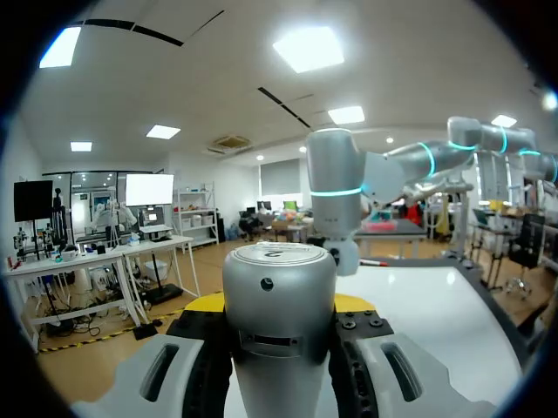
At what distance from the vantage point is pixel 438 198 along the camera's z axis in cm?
362.7

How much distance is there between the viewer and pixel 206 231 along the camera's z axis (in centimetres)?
488.8

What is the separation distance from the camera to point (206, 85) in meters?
1.801

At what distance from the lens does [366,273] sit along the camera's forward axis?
25.52 inches

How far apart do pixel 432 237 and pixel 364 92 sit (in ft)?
12.100

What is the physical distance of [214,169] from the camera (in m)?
5.132

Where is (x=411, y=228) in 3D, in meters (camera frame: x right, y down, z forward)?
(1.292, 0.131, 1.549)

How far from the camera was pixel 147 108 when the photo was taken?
1871 millimetres

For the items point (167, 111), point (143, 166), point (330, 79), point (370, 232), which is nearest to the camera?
point (370, 232)

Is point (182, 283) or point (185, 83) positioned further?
point (182, 283)

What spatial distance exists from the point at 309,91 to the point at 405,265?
8.289 ft

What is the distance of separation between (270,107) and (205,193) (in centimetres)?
330.9

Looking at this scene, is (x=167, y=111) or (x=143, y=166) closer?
(x=167, y=111)

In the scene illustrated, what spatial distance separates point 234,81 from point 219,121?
124.4 centimetres

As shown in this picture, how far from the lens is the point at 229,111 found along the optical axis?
2.634 m

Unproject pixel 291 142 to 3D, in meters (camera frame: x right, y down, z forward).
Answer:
(0.198, -1.785, 4.247)

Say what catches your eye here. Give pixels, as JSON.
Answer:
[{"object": "probe", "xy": [280, 314]}]

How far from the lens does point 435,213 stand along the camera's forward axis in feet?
11.615
